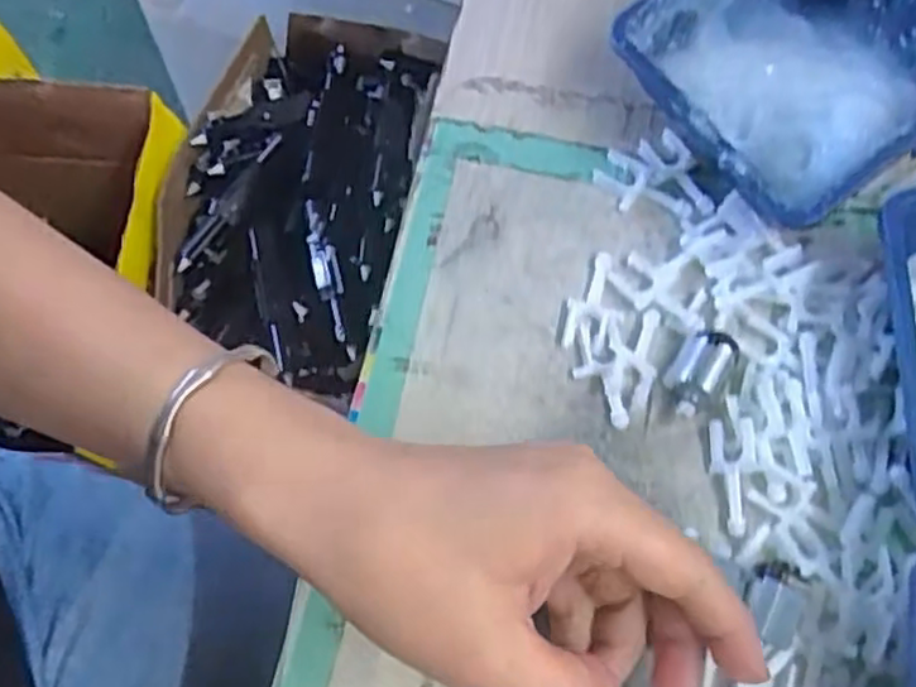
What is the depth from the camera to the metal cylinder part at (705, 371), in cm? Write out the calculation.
Edges: (719, 331), (679, 412)
Real size parallel to the image plane ≈ 3.3 cm
Size in the image = sqrt((719 - 679)^2 + (412 - 331)^2) = 90 px
Focal length ≈ 830 px
Distance = focal length * real size / size in the image = 830 * 3.3 / 90 = 30.4 cm
